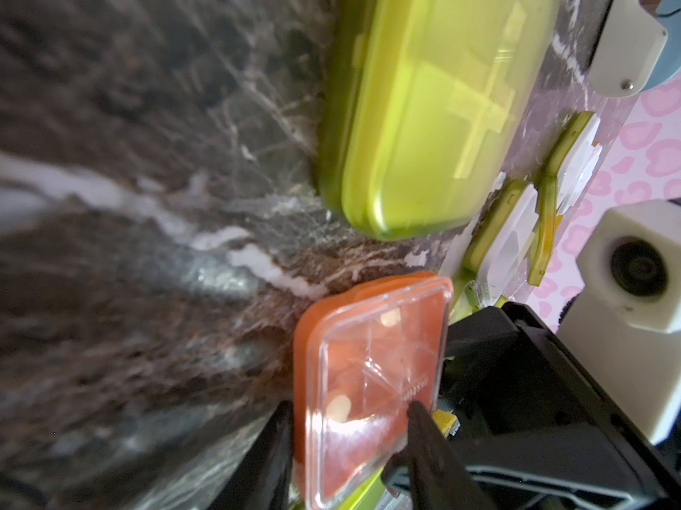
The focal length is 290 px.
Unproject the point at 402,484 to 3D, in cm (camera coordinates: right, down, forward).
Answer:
(2.3, 7.9, 10.4)

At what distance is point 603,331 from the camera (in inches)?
4.84

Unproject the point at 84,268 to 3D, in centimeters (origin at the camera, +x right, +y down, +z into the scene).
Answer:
(-4.0, 0.2, 4.7)

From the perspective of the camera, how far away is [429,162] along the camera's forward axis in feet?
0.216

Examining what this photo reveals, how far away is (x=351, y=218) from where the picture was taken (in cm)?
6.6

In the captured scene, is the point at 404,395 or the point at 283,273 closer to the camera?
the point at 283,273

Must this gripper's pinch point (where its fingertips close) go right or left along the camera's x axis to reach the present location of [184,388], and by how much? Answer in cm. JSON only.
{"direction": "left", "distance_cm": 4.1}

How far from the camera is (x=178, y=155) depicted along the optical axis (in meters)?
0.049

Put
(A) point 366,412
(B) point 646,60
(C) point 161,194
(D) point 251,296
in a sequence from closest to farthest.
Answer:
(C) point 161,194 → (D) point 251,296 → (A) point 366,412 → (B) point 646,60

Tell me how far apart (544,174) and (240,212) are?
0.270m

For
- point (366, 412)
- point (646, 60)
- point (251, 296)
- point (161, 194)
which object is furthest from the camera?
point (646, 60)

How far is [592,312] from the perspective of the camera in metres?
0.128

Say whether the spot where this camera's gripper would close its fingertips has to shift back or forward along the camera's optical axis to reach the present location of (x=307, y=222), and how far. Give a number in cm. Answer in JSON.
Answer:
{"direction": "back", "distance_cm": 2.0}

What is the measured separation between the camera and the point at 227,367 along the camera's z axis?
0.077 metres

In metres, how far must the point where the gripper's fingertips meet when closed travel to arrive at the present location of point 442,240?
0.090

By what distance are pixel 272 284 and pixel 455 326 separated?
10.4cm

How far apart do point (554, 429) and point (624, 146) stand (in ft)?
2.667

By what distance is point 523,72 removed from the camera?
0.079 m

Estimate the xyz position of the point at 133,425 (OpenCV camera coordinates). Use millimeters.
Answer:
(-45, 35, 65)

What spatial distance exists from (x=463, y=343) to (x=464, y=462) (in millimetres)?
51

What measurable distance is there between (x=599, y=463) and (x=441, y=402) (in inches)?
2.97

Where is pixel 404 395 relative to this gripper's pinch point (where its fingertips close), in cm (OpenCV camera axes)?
(2.1, 0.1, 1.4)

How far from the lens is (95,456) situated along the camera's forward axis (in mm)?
62

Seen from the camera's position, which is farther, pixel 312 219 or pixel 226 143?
pixel 312 219

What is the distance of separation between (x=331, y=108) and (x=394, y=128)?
1.5 centimetres

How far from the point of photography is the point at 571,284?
68.0 centimetres

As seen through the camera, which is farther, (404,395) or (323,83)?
(404,395)
